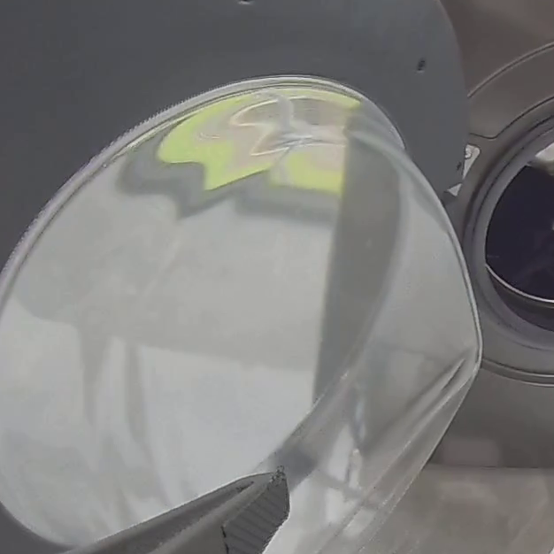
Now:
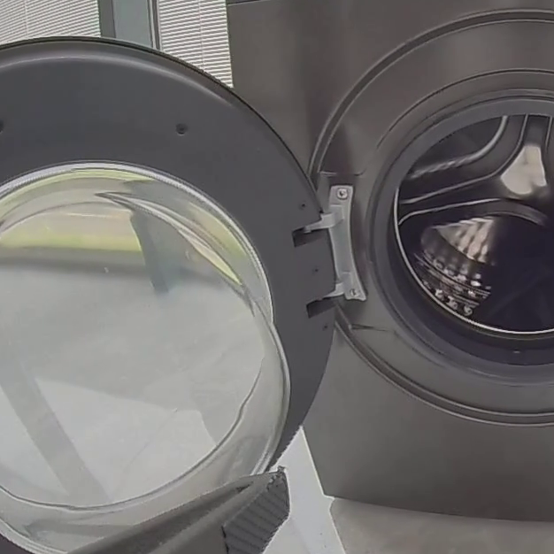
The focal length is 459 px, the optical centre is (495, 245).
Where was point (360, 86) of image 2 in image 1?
[532, 54]
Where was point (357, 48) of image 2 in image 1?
[547, 17]
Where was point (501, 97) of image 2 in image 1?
out of view
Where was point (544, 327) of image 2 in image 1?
out of view
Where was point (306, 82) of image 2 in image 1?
[476, 31]
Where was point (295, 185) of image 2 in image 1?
[460, 144]
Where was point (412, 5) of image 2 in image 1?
out of view
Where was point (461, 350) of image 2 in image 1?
[516, 316]
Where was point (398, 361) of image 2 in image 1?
hidden
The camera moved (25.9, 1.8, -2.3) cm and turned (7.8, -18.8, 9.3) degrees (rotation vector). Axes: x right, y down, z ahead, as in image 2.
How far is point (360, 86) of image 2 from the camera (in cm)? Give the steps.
Match in image 1: (532, 54)
Lens distortion: too large to triangulate
Depth by eye ~ 40.0 cm
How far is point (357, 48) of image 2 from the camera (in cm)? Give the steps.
Match in image 1: (547, 17)
Lens distortion: too large to triangulate
Depth by eye ~ 38.3 cm
